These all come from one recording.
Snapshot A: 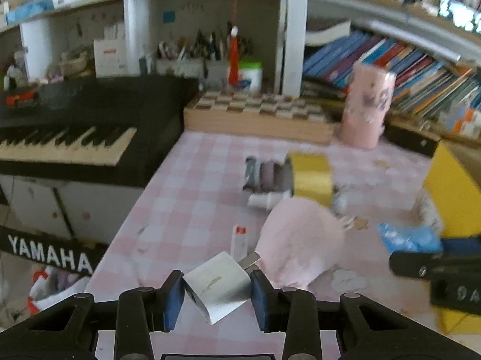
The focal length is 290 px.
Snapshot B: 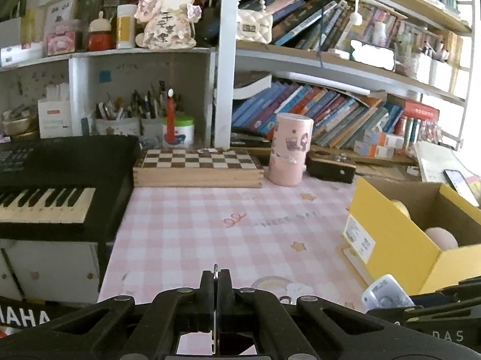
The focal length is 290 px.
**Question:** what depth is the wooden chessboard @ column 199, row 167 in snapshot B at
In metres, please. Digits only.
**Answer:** 0.616

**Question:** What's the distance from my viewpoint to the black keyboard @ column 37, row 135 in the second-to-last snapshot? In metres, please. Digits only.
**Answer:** 0.526

